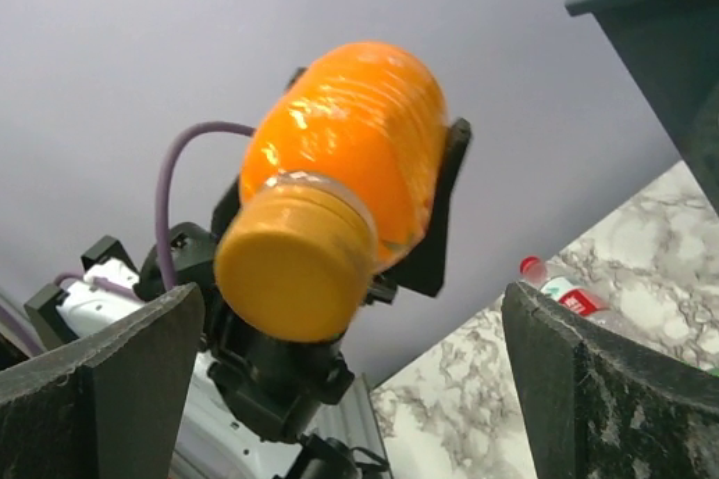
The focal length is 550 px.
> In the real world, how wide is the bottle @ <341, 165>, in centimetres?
Around 6.1 centimetres.
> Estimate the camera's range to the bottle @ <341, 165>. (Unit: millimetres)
Around 153 millimetres.
